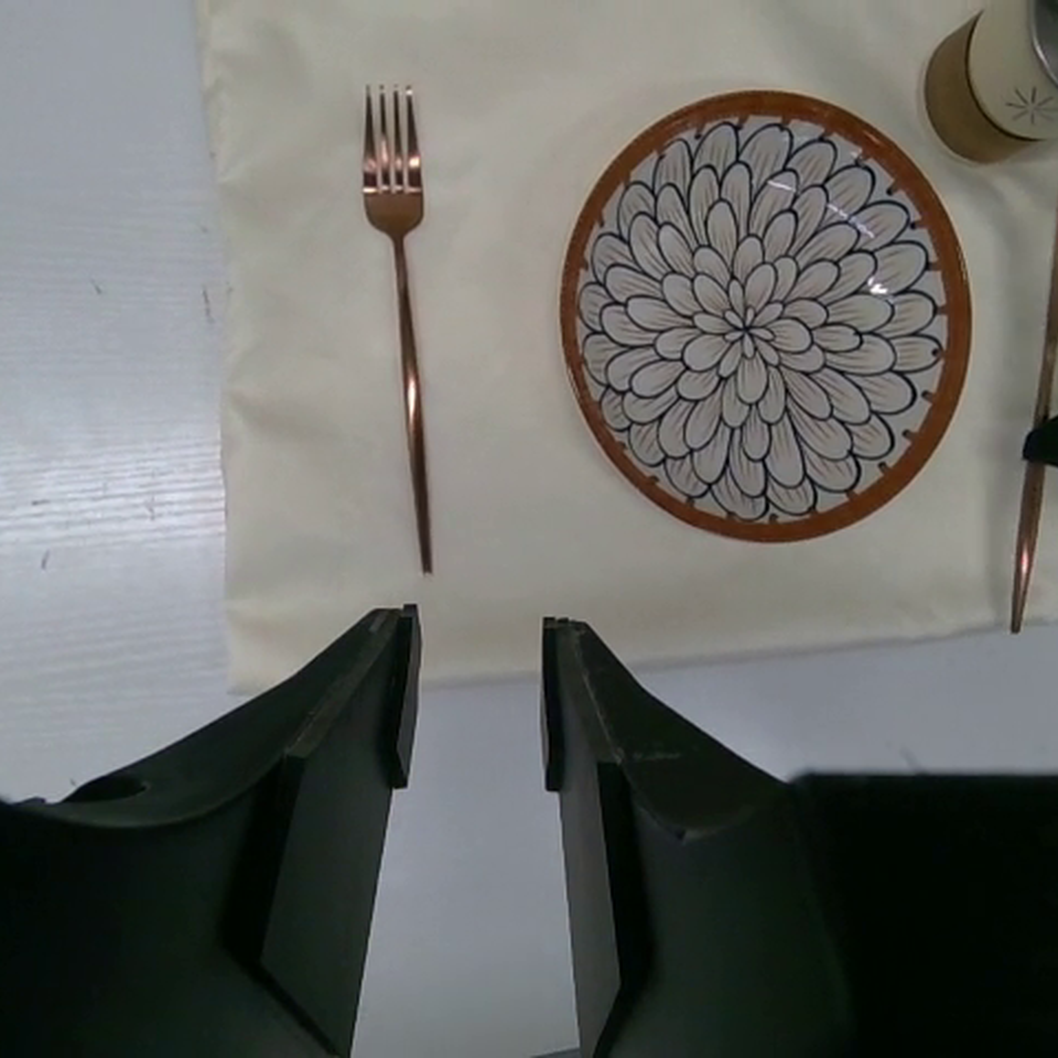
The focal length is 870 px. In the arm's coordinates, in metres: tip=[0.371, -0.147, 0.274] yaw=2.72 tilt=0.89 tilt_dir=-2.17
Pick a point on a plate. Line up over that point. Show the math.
Plate: at (765, 287)
Where the gripper would land: (379, 563)
Gap right in the picture ~ 0.186 m
Gap up in the picture ~ 0.136 m
Picture right, in the arm's axes = (cos(yaw), sin(yaw)) = (cos(2.72), sin(2.72)) = (-0.912, 0.409)
Picture up, in the arm's axes = (-sin(yaw), cos(yaw)) = (-0.409, -0.912)
Move = gap right * picture right + gap up * picture up = 0.186 * (-0.912, 0.409) + 0.136 * (-0.409, -0.912) = (-0.225, -0.048) m
Target = tip + move = (0.371, -0.147) + (-0.225, -0.048) = (0.146, -0.195) m
Length of the move = sqrt((-0.225)**2 + (-0.048)**2) = 0.230 m
Lined up before moving (within 0.02 m)? 0.230 >= 0.02, so no
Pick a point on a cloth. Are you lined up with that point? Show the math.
Cloth: at (536, 89)
Where the gripper would land: (379, 563)
Gap right in the picture ~ 0.068 m
Gap up in the picture ~ 0.219 m
Picture right, in the arm's axes = (cos(yaw), sin(yaw)) = (cos(2.72), sin(2.72)) = (-0.912, 0.409)
Picture up, in the arm's axes = (-sin(yaw), cos(yaw)) = (-0.409, -0.912)
Move = gap right * picture right + gap up * picture up = 0.068 * (-0.912, 0.409) + 0.219 * (-0.409, -0.912) = (-0.152, -0.172) m
Target = tip + move = (0.371, -0.147) + (-0.152, -0.172) = (0.219, -0.319) m
Length of the move = sqrt((-0.152)**2 + (-0.172)**2) = 0.230 m
Lined up (within 0.02 m)? 0.230 >= 0.02, so no
